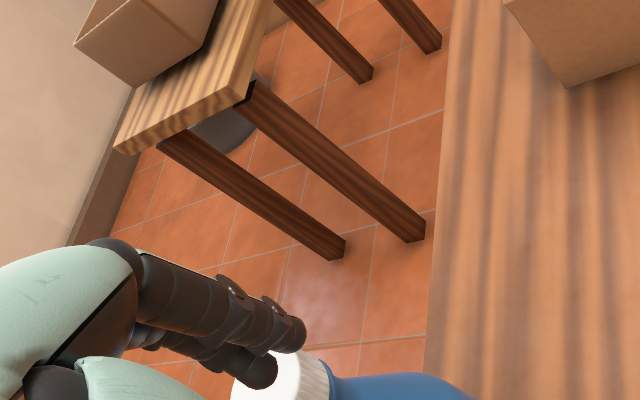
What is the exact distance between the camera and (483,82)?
539 mm

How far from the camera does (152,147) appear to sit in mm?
2732

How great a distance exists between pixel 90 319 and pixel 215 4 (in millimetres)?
1117

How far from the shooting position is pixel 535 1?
1.341ft

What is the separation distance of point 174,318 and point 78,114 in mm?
2771

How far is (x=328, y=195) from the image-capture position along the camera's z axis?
5.577 ft

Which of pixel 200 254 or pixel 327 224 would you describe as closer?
pixel 327 224

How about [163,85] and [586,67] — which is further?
[163,85]

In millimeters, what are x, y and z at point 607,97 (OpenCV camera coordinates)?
(209, -75, 444)

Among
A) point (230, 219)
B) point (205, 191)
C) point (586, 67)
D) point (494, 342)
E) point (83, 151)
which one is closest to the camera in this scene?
point (494, 342)

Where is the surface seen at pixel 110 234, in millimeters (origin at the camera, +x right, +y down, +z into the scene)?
(-881, 145, 2569)

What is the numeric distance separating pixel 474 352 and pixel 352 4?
1.907 m

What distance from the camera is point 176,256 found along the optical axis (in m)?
2.102

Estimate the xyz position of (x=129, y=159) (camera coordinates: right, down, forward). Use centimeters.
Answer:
(-85.3, -18.1, 273.3)

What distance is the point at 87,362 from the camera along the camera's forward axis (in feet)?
0.258

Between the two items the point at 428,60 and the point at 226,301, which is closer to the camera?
the point at 226,301

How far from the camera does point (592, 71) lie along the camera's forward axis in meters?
0.453

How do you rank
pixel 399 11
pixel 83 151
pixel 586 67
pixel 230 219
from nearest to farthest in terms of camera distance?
pixel 586 67, pixel 399 11, pixel 230 219, pixel 83 151

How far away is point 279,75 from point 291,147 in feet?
3.797

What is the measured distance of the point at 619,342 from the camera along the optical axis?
0.355 meters

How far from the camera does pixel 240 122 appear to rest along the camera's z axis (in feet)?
6.999

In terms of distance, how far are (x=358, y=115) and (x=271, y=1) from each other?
2.347 feet

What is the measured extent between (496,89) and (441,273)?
0.564ft
